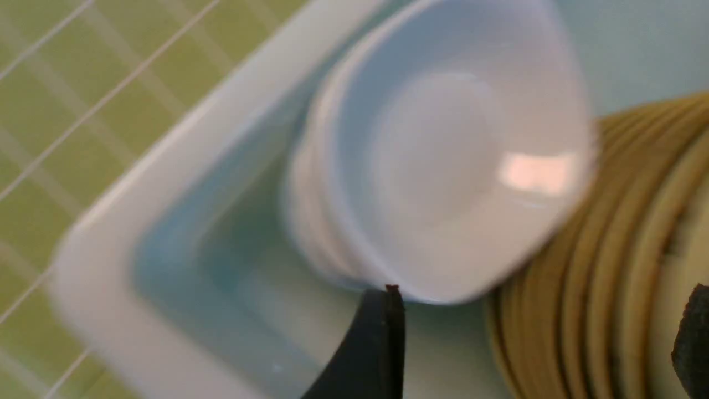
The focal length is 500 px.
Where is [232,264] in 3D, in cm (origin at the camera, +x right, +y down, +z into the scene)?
(-7.8, 3.7, 31.5)

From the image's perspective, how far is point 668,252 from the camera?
0.20 metres

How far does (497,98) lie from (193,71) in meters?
0.19

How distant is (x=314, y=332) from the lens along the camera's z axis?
0.33 metres

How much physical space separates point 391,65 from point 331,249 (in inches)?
3.30

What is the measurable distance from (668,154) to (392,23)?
14.0 cm

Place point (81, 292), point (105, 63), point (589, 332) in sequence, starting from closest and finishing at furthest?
point (81, 292), point (589, 332), point (105, 63)

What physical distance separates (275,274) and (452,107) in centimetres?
15.7

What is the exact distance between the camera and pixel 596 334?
22.2cm

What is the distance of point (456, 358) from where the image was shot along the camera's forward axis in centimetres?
34.6

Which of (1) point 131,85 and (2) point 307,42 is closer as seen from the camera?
(2) point 307,42

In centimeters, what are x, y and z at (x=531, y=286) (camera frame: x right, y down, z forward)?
(8.9, 4.1, 25.6)

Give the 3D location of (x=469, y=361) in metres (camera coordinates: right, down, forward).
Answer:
(0.079, 0.108, 0.349)

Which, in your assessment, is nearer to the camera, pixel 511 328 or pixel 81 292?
pixel 81 292

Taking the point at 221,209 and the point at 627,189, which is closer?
the point at 627,189

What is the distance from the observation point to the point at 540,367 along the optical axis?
25.8 cm

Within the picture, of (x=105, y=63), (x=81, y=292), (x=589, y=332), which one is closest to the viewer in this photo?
(x=81, y=292)

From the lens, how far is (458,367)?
1.137 ft

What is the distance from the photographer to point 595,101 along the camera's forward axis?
402 millimetres

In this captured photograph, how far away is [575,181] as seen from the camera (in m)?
0.24

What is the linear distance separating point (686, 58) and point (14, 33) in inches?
19.77

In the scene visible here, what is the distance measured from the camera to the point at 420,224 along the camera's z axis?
0.751 ft

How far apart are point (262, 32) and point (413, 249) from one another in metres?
0.19
